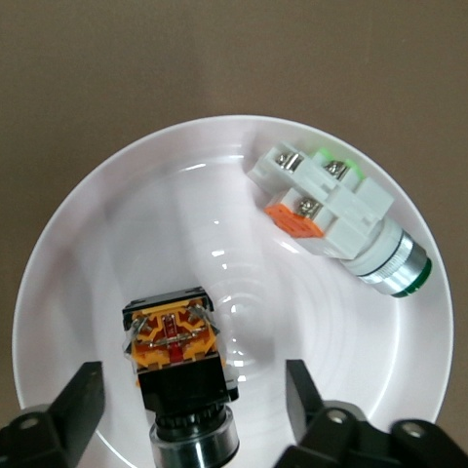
The lateral and vertical move bringing the gripper in line with the orange switch at pixel [177, 352] is 0.2 in left and 0.7 in up.
